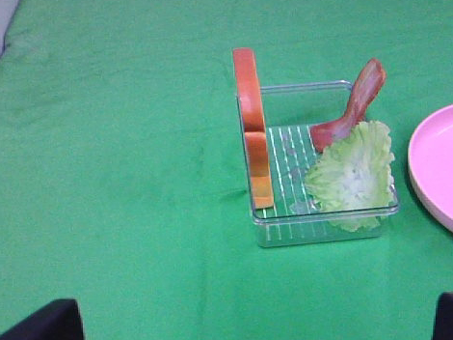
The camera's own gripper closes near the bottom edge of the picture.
Input: How far must you still advance to be level with the lettuce?
Output: Roughly 0.361 m.
Input: Where is the lettuce left-right relative to the gripper fingers, and how far?
Output: It comes to 0.101 m right.
